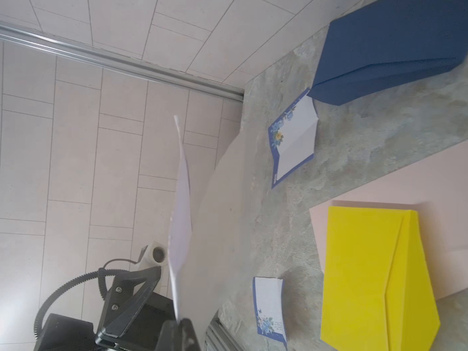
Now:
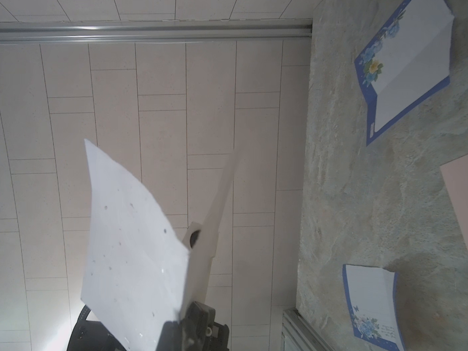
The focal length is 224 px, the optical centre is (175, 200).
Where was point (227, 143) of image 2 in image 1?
[174, 170]
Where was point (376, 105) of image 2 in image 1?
[278, 161]
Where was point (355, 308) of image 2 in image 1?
[259, 311]
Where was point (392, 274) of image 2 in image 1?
[281, 281]
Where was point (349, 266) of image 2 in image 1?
[257, 278]
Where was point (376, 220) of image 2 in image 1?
[275, 243]
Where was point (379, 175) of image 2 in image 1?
[278, 211]
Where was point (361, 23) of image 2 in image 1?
[273, 104]
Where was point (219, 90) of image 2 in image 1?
[172, 124]
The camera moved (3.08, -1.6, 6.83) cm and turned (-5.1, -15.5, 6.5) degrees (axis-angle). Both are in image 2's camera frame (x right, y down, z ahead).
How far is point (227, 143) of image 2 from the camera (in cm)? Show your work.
Same point in image 1: (174, 170)
Lens distortion: small
Corrected for the turn = (174, 170) rotated by (5.1, 15.5, -6.5) degrees = (232, 145)
Parallax in x = 232 − 227 = 5 px, too small to triangulate
Estimated depth ≈ 64.0 cm
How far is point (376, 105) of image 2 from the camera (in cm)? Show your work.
Same point in image 1: (278, 161)
Lens distortion: small, but non-square pixels can throw off triangulation
Estimated depth ≈ 37.6 cm
